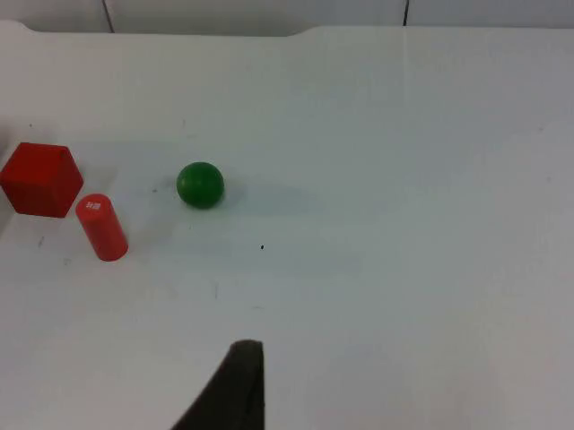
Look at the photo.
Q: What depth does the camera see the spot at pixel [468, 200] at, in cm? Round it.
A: 53cm
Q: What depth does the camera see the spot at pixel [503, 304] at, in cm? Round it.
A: 46cm
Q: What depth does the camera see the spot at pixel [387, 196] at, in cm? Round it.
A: 54cm
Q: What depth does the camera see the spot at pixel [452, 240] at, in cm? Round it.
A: 50cm
